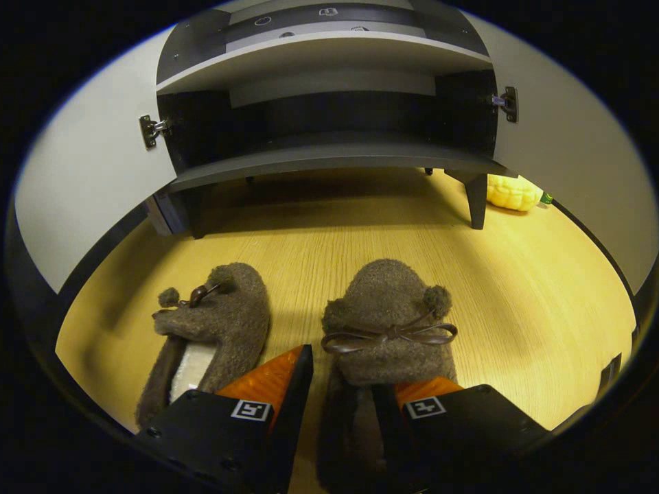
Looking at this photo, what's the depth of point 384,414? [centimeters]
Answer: 6.4 centimeters
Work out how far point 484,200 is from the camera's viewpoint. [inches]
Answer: 10.3 inches
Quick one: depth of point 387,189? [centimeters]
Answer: 43.2 centimeters
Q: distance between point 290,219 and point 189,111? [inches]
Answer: 12.1 inches
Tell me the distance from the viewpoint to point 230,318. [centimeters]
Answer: 14.5 centimeters
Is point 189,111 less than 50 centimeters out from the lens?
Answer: Yes
